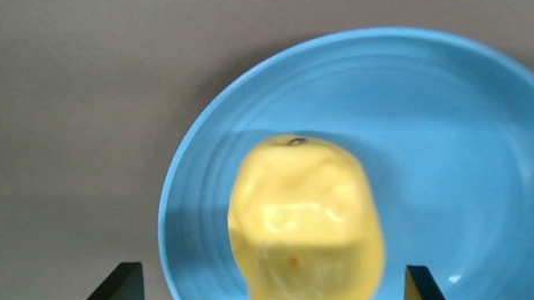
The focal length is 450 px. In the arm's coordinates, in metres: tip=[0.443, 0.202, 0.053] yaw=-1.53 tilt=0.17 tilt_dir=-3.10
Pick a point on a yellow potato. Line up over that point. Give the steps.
Yellow potato: pixel (306, 237)
Spot straight below the gripper: (279, 264)
Offset right in the image ≈ 0.011 m
Offset up in the image ≈ 0.013 m
Image right, in the arm's axes = (cos(yaw), sin(yaw)) = (cos(-1.53), sin(-1.53)) = (0.041, -0.999)
Image up, in the arm's axes = (-sin(yaw), cos(yaw)) = (0.999, 0.041)
Move = offset right · image right + offset up · image up = 0.011 · (0.041, -0.999) + 0.013 · (0.999, 0.041) = (0.013, -0.010) m
Target = tip + move = (0.443, 0.202) + (0.013, -0.010) = (0.456, 0.192) m
Length of the move = √(0.013² + (-0.010)²) = 0.016 m
Lined up to begin with (within 0.02 m)? 0.016 < 0.02, so yes
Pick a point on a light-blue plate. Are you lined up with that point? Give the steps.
Light-blue plate: pixel (473, 155)
Spot straight below the gripper: (279, 264)
Offset right in the image ≈ 0.089 m
Offset up in the image ≈ 0.026 m
Image right, in the arm's axes = (cos(yaw), sin(yaw)) = (cos(-1.53), sin(-1.53)) = (0.041, -0.999)
Image up, in the arm's axes = (-sin(yaw), cos(yaw)) = (0.999, 0.041)
Move = offset right · image right + offset up · image up = 0.089 · (0.041, -0.999) + 0.026 · (0.999, 0.041) = (0.030, -0.088) m
Target = tip + move = (0.443, 0.202) + (0.030, -0.088) = (0.473, 0.114) m
Length of the move = √(0.030² + (-0.088)²) = 0.093 m
Lined up (within 0.02 m)? 0.093 ≥ 0.02, so no
